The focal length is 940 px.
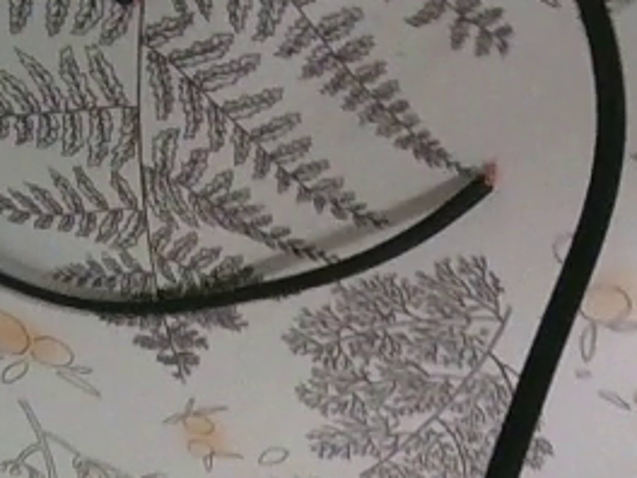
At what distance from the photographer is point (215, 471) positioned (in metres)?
0.219

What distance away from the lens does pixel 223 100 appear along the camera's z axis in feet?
0.489

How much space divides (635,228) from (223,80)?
0.218 ft

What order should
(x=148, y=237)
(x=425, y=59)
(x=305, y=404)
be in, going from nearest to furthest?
(x=425, y=59) → (x=148, y=237) → (x=305, y=404)

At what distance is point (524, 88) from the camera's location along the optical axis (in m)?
0.133

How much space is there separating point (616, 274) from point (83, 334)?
0.106m

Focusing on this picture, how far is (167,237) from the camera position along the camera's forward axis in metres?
0.172

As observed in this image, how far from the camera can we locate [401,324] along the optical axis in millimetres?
171

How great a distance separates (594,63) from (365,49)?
0.105 ft

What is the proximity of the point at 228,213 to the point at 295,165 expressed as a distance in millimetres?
17

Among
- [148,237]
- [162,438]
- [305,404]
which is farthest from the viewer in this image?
[162,438]

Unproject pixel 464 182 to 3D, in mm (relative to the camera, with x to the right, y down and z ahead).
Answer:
(23, -9, 146)

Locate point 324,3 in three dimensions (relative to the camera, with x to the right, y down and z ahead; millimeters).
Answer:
(1, -32, 133)

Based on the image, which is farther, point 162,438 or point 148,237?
point 162,438

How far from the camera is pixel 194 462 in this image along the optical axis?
219mm

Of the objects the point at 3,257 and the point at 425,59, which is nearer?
the point at 425,59

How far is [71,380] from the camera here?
0.681 ft

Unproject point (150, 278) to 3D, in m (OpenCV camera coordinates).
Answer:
(-0.030, 0.008, 0.180)

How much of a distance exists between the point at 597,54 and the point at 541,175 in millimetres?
22

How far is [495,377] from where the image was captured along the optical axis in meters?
0.174

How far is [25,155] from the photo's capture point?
0.549 feet

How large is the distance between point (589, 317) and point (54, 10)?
0.315ft
